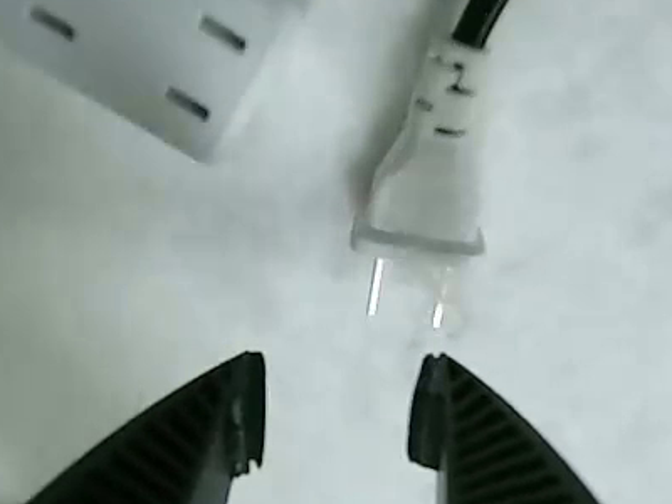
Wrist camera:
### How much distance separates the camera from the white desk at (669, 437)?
~173 millimeters

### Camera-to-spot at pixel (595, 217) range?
~142 millimeters

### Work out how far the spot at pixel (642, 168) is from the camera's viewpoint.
~136 millimeters

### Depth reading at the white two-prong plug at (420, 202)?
~142 millimeters

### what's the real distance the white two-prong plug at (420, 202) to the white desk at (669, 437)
~83 millimeters

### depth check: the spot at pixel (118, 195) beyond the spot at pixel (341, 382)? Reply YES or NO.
NO

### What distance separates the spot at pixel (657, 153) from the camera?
~135 millimeters

